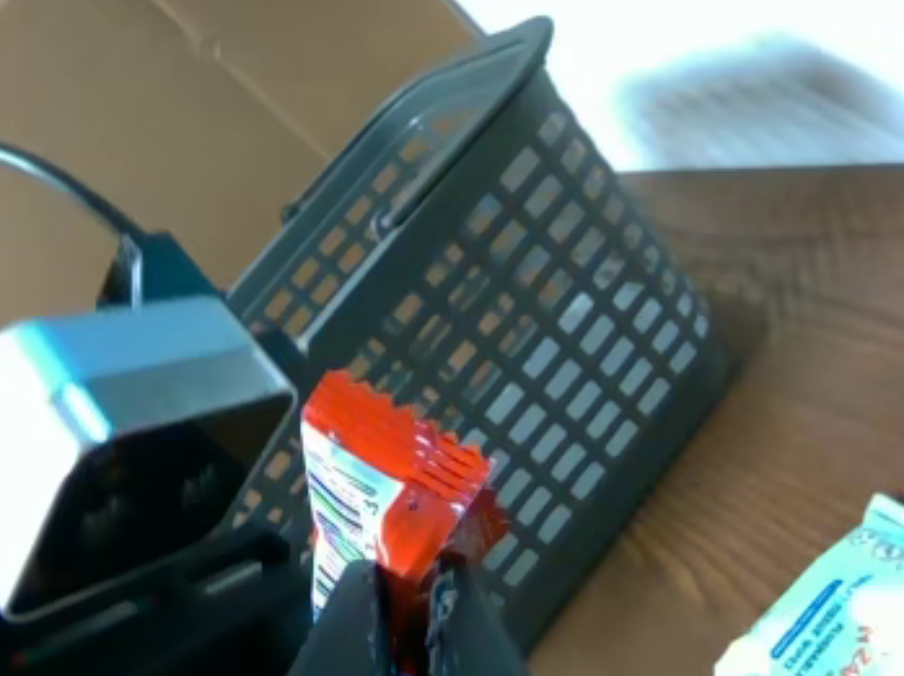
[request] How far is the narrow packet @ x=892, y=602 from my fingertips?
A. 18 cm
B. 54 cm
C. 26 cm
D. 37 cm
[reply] D
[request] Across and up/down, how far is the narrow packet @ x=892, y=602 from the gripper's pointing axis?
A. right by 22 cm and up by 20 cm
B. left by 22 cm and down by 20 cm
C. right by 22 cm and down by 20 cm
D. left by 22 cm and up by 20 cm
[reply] C
